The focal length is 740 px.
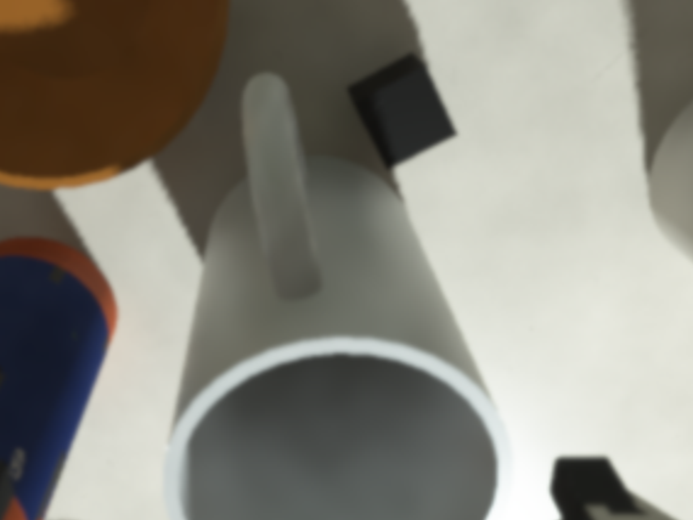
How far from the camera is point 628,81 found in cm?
23.0

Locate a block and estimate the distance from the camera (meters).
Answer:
(402,110), 0.204 meters

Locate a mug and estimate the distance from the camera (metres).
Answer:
(334, 431), 0.209 metres

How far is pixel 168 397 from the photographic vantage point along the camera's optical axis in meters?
0.262

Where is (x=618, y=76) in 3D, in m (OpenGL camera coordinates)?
(0.079, 0.054, -0.229)

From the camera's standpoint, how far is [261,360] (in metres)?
0.130

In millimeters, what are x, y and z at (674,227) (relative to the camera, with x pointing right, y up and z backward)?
(97, 10, -233)

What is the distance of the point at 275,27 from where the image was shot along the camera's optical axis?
0.697ft

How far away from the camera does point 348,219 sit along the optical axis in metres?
0.183

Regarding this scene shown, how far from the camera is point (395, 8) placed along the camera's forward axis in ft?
0.701

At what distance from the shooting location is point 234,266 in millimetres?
172

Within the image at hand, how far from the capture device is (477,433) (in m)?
0.161
